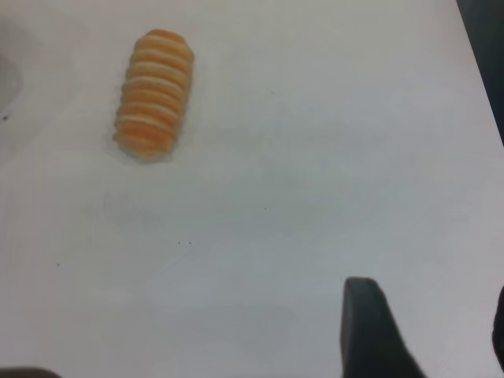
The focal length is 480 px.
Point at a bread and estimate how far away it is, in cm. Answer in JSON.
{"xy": [156, 87], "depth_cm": 46.1}
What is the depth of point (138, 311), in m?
0.408
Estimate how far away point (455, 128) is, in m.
0.503
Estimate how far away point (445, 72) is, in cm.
53.4
